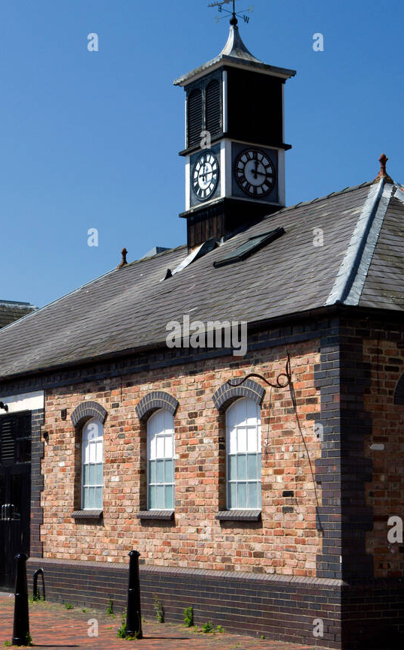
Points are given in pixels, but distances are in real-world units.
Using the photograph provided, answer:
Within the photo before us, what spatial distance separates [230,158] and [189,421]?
7788 millimetres

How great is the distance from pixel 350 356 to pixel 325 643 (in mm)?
3472

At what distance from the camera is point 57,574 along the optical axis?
691 inches

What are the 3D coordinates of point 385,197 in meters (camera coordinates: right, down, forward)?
(2.95, -2.04, 16.09)

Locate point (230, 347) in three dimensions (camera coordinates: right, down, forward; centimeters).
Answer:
(39, 31, 1396)

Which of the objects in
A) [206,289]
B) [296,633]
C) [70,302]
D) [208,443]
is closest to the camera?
[296,633]

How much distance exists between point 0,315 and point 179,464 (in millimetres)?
21775

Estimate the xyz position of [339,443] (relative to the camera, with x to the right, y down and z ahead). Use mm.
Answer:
(1659, 1423, 11933)

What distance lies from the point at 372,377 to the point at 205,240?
9.33 m

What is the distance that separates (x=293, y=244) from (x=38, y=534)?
7272 millimetres

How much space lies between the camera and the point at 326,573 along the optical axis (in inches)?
469

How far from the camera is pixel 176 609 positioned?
14311 millimetres

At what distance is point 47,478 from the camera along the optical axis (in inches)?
724

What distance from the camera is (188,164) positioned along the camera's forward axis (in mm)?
22094

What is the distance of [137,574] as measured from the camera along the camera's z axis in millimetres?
12543

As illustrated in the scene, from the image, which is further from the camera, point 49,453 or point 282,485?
point 49,453

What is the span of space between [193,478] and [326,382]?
317cm

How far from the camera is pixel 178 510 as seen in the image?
14.8 metres

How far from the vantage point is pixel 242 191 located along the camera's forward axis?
68.5ft

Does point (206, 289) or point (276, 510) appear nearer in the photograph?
point (276, 510)

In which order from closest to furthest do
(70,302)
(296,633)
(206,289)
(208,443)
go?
(296,633), (208,443), (206,289), (70,302)

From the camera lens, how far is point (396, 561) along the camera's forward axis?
12.2m
